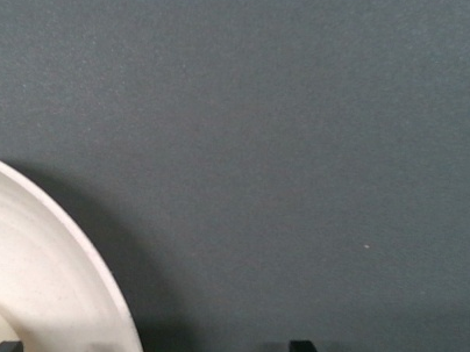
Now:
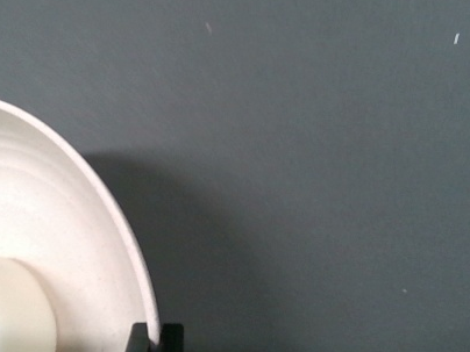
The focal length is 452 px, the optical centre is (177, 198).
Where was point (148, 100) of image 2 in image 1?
out of view
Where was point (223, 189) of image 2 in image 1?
[145, 115]
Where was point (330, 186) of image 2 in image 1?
[281, 110]
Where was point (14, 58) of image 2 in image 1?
out of view
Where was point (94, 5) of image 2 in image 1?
out of view
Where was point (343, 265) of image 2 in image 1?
[293, 212]
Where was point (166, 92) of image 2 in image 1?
out of view
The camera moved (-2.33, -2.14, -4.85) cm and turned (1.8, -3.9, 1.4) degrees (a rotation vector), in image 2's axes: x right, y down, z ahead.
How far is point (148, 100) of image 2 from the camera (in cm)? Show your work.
Same point in image 1: out of view, so can't triangulate
Depth: about 23.0 cm
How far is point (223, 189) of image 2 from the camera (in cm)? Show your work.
Same point in image 1: (145, 115)
Lens distortion: small
With the camera's turn undone = (145, 115) rotated by (-1.8, 3.9, -1.4) degrees = (174, 130)
Parallax in y = 130 - 189 = -59 px
Pixels from centre = 130 - 198 = -68 px
Depth = (focal length * move down - pixels from centre * move ahead) / parallax = (452 * (-2.14) - (-68) * (-4.85)) / (-59) = (-967.28 - 329.8) / (-59) = -1297.08 / (-59) = 22.0 cm
